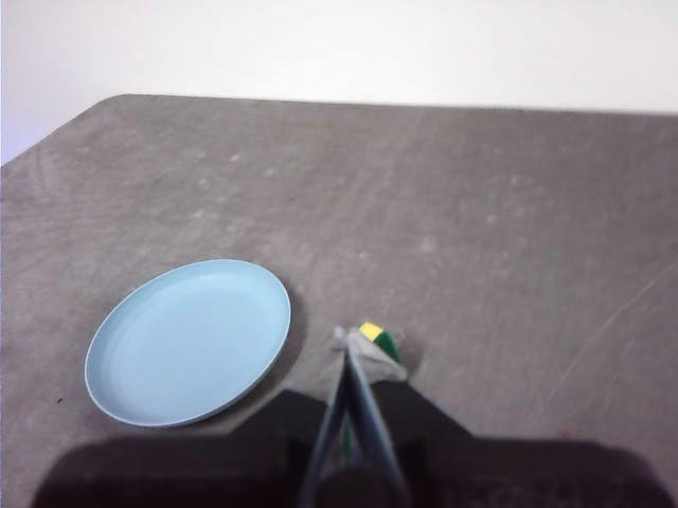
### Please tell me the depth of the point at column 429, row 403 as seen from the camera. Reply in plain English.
Seen from the camera, the point at column 429, row 403 lies at a depth of 3.5 in.

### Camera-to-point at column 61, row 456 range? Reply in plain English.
In this image, the depth of the point at column 61, row 456 is roughly 16.3 in.

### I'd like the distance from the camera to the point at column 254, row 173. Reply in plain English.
The z-distance from the camera to the point at column 254, row 173 is 28.1 in.

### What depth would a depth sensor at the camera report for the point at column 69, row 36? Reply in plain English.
The depth at the point at column 69, row 36 is 37.0 in.

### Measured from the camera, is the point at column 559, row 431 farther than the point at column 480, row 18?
no

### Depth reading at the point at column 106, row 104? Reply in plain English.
The camera sees the point at column 106, row 104 at a depth of 38.7 in.

